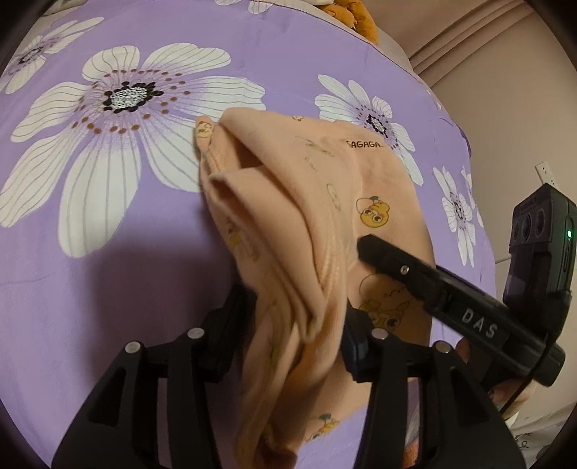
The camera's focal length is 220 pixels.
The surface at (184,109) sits 13.9 cm from the camera.
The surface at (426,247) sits 14.1 cm from the camera.
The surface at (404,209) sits 15.1 cm from the camera.
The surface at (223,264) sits 11.9 cm from the camera.
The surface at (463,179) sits 53.3 cm from the camera.
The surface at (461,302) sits 7.5 cm from the camera.
